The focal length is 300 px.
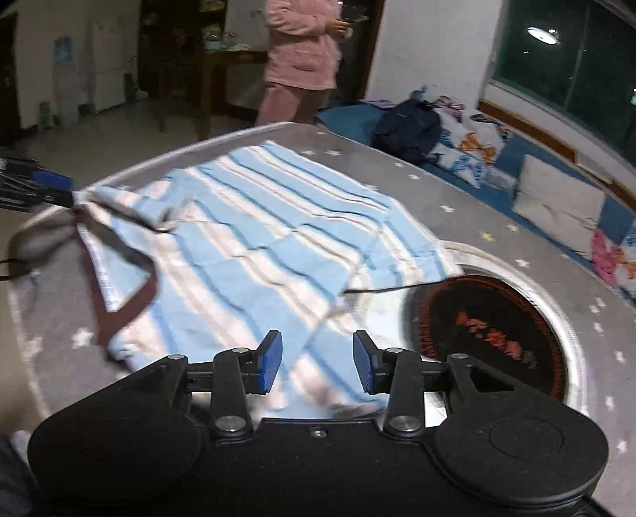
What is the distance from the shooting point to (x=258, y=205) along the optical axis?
369 mm

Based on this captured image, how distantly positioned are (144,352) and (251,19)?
2841mm

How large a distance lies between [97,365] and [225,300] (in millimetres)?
128

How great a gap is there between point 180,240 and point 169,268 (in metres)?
0.042

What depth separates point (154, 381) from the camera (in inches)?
2.96

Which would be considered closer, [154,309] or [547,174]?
[154,309]

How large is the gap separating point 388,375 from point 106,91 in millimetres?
4764

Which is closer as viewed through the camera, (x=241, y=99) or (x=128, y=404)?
(x=128, y=404)

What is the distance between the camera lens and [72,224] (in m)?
0.273

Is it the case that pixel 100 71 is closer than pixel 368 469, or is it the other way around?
pixel 368 469

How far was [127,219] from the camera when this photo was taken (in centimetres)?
28.3

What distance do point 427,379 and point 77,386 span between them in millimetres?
239

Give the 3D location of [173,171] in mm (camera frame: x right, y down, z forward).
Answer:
(-218, -142, 396)

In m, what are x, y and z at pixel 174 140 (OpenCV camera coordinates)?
(-1.136, -0.980, 1.999)

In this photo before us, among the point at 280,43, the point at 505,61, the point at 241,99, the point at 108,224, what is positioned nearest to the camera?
the point at 108,224

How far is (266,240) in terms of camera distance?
12.69 inches

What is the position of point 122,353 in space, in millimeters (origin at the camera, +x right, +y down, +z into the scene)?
(-148, 66, 183)

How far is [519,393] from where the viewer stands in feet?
0.192

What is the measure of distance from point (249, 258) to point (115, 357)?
16.1 cm

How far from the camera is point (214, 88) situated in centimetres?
247.3

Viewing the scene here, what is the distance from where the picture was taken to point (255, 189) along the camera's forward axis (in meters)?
0.397

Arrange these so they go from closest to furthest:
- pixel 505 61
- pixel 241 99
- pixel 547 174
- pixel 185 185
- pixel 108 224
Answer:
pixel 108 224 → pixel 185 185 → pixel 547 174 → pixel 505 61 → pixel 241 99

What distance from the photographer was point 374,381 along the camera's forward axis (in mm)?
93
